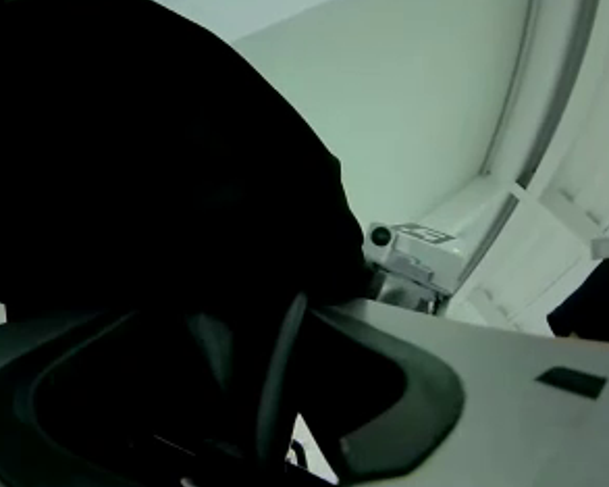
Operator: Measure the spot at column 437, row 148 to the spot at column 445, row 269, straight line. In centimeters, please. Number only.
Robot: 138.3
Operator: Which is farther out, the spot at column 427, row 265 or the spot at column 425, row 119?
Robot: spot at column 425, row 119
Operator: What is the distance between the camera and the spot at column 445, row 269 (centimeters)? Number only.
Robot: 27.0
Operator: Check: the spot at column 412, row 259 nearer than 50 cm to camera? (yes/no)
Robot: yes
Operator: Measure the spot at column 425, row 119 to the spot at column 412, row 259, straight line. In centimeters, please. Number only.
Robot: 111.7
